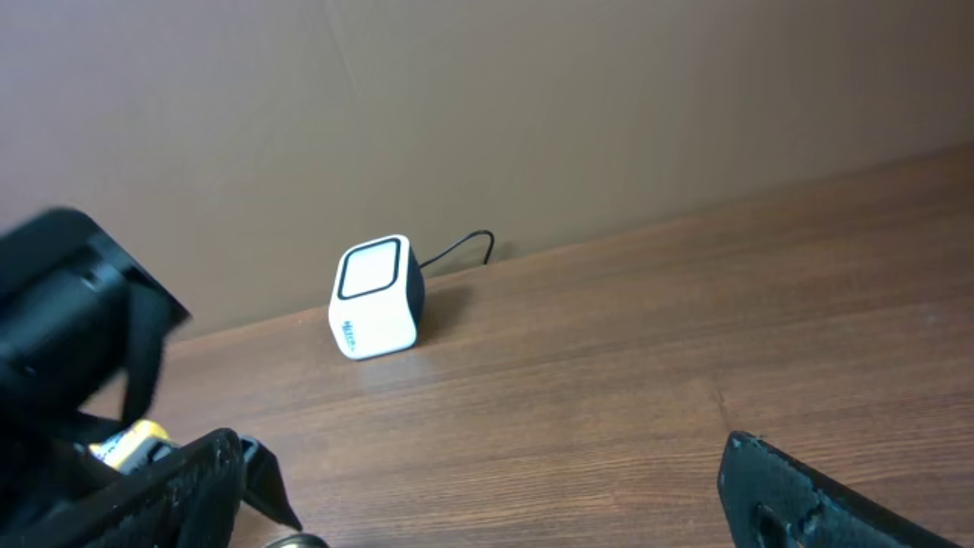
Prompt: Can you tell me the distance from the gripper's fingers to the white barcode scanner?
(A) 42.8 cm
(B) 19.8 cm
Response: A

